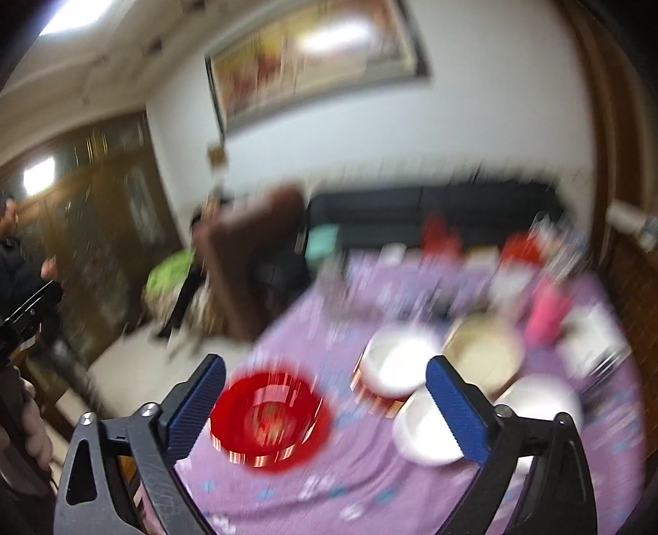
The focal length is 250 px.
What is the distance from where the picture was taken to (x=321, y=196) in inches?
69.45

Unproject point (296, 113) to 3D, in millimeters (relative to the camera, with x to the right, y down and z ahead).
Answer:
(-225, -1336, 1646)

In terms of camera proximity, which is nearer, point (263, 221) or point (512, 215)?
point (512, 215)

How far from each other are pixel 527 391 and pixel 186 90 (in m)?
3.283

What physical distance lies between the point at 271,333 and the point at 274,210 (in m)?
1.286

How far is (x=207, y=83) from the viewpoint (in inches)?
67.11

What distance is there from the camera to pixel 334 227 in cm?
173.9

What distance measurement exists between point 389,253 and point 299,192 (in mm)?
950

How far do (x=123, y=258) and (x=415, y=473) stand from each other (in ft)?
10.971

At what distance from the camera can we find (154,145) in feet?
7.944

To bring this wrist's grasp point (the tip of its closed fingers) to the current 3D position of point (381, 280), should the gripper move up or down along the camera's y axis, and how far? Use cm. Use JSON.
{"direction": "up", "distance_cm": 4.9}

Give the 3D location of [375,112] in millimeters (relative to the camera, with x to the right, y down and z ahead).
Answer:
(350, -1189, 1431)

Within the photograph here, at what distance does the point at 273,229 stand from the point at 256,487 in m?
1.632

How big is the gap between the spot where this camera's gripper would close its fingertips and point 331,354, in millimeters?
433

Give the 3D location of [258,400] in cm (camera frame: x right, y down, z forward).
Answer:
(-13.2, 23.2, 45.4)

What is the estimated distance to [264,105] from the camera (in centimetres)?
167.6

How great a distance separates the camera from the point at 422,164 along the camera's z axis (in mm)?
1510

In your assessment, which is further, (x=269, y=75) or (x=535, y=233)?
(x=269, y=75)

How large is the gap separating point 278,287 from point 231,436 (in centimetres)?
112.4

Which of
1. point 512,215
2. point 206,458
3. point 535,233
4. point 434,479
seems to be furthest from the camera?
point 512,215

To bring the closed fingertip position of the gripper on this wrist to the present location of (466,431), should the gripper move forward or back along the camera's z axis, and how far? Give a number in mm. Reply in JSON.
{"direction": "back", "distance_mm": 60}

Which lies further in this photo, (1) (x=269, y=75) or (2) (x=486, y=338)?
(1) (x=269, y=75)

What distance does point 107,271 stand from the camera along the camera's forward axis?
84.61 inches

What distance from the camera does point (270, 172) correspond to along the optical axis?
2.032 m

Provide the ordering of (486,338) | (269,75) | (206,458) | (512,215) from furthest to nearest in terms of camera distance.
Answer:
(269,75) > (512,215) > (486,338) > (206,458)

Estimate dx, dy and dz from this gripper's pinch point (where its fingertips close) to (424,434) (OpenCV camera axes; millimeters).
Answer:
(159, 207, 205)

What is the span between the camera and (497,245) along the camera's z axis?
1.227 meters
